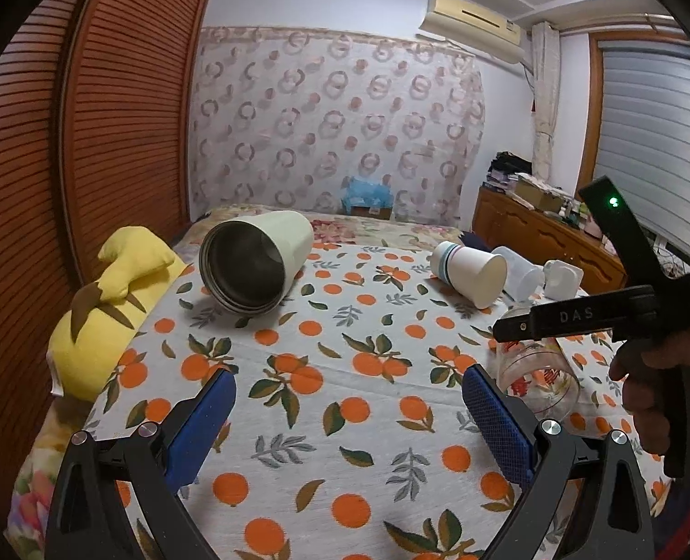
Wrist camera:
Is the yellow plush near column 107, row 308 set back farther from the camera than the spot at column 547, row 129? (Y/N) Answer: N.
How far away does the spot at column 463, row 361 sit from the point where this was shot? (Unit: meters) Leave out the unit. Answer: 0.231
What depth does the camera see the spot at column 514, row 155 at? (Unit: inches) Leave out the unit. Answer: 71.4
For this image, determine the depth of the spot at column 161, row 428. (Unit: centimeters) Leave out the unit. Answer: 6.3
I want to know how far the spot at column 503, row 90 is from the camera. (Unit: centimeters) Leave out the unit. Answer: 171.5
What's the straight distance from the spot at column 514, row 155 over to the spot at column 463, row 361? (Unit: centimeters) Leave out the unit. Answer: 228.5
